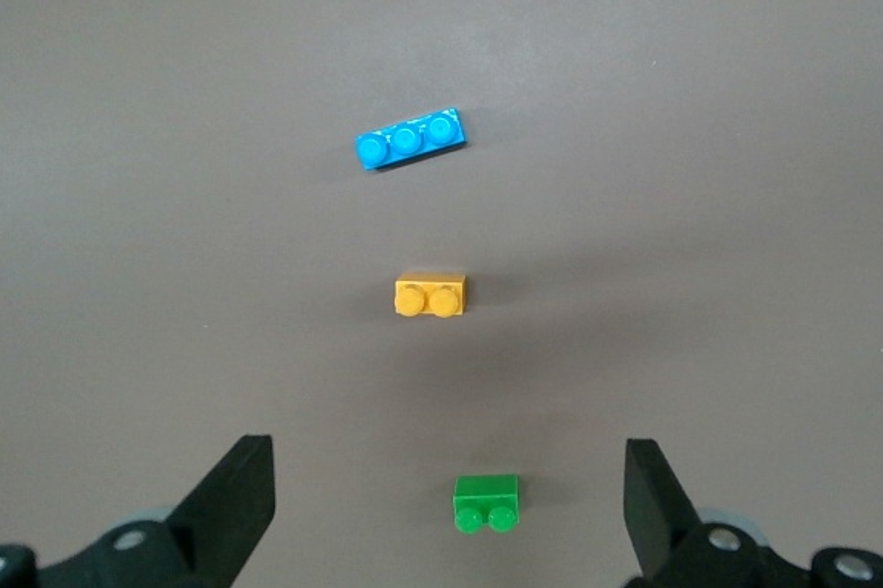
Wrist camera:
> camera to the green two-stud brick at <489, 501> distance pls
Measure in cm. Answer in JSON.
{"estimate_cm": 57.5}
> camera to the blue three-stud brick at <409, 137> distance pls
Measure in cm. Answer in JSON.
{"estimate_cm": 52.2}
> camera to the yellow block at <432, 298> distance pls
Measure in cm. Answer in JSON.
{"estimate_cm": 54.2}
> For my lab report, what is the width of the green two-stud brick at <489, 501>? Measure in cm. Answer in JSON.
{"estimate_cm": 6.4}
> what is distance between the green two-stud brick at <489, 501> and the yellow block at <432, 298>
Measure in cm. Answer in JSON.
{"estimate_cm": 21.0}
